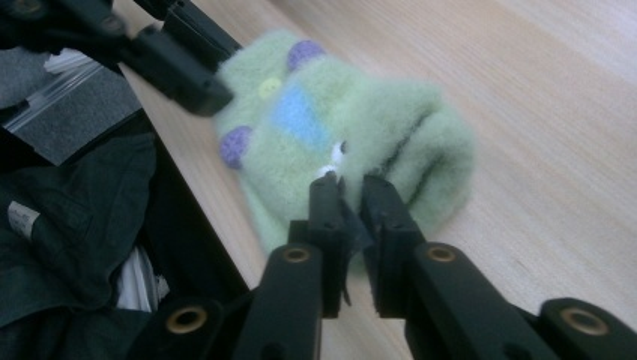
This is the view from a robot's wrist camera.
<question>Along the viewing direction, how far away is the mitten @ (x=338, y=141)? Give it in centimetres.</question>
<answer>approx. 11.0 cm</answer>
<question>For this image, is the camera closer to the surface at (x=53, y=306) or not, when compared with the surface at (x=209, y=66)? Reply YES or NO.</question>
<answer>NO</answer>
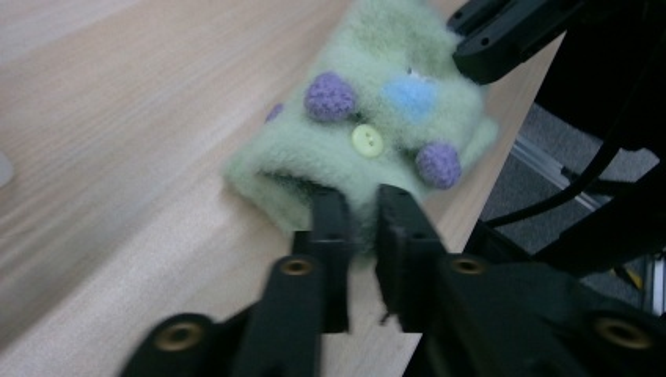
<question>Along the viewing direction, how far away is the surface at (x=156, y=110)? Give it in centimetres.</question>
<answer>approx. 13.9 cm</answer>
<question>For this image, is the camera closer to the surface at (x=225, y=198) or not, when compared with the surface at (x=219, y=27)? Reply YES or NO.</question>
<answer>YES</answer>
